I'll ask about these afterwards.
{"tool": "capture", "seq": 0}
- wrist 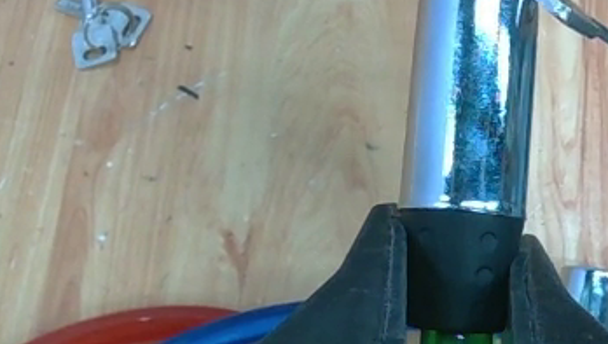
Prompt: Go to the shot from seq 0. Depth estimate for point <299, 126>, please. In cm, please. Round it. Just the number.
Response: 31

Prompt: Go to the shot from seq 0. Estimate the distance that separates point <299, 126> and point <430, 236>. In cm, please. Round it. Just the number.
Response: 20

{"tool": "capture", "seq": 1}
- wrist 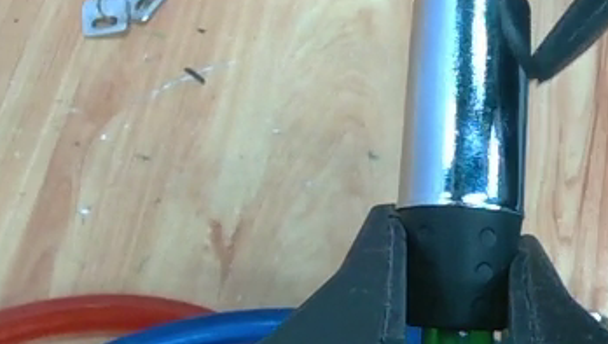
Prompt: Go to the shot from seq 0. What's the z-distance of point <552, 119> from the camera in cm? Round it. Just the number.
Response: 30

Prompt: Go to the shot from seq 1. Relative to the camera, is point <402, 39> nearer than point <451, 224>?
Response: Nope

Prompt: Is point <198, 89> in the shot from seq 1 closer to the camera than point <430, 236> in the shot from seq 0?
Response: Nope

